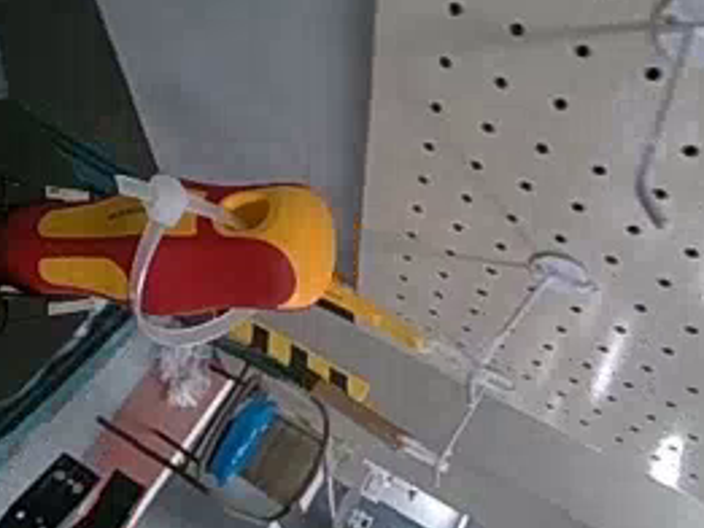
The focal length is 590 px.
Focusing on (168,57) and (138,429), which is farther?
(138,429)

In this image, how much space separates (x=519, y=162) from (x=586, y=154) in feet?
0.116

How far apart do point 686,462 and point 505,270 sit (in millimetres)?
223

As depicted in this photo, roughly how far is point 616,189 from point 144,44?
1.186ft

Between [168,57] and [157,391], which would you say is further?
[157,391]

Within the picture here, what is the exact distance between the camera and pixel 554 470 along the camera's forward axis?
194.6 centimetres

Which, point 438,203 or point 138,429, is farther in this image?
point 138,429

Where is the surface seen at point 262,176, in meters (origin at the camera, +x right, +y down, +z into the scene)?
(-0.079, -0.077, 0.509)

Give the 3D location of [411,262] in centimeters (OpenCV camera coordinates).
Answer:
(4.3, -0.1, 43.4)

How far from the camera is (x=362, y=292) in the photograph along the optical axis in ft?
1.657

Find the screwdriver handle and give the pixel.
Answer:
(155, 238)

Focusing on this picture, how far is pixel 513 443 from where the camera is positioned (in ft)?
6.365

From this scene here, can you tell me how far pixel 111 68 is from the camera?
0.497 meters

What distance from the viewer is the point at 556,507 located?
6.858 ft

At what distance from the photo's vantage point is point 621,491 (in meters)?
1.868

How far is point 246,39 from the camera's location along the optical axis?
38.7cm

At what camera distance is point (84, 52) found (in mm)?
470

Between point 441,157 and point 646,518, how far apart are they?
202.8 centimetres
